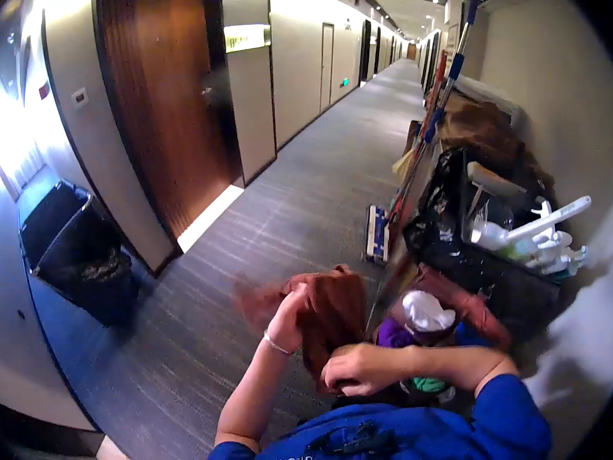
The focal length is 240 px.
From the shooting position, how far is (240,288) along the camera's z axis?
1.431 m

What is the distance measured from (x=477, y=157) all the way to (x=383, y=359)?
510 mm

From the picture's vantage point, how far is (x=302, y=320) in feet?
1.166

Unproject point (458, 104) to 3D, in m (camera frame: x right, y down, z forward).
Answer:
(0.548, -0.438, 0.618)

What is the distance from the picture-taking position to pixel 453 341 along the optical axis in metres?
0.475

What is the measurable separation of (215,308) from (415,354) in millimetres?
1321

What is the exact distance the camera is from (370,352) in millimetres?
296

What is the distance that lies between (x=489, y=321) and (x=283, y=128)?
2437mm

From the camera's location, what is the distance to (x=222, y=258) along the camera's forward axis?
1577mm

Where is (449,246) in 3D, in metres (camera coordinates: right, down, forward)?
(0.303, 0.035, 0.431)

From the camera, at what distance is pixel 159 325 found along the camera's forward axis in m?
1.218

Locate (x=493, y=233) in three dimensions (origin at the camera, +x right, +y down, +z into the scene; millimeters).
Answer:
(380, 9, 365)

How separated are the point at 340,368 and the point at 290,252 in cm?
138.1

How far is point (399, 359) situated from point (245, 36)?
2.065m

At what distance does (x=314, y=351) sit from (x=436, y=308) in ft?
1.150

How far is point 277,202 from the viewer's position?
1.974 m

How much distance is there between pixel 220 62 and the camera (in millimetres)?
1329

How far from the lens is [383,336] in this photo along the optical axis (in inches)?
26.04
